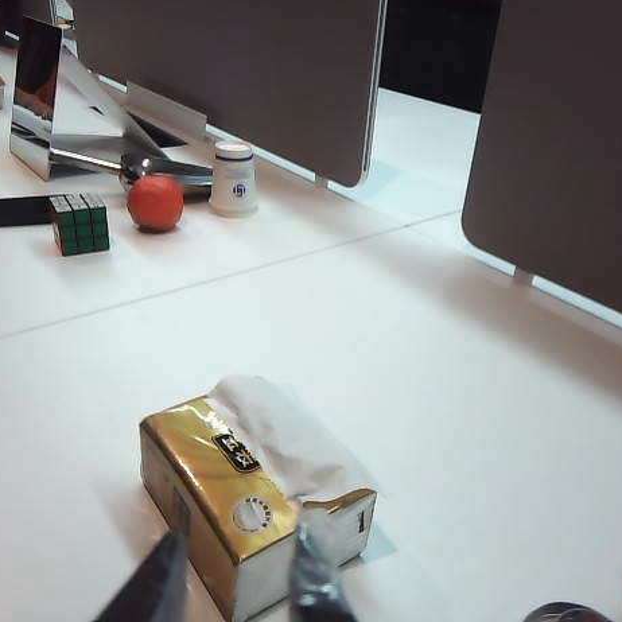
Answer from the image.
Q: Tell me the sideways offset of the box at (213,490) relative to the end effector.
A: About 46 millimeters to the left.
Q: How far must I push the gripper forward so the fingertips line up with the box at (213,490)?
A: Something like 184 millimeters.
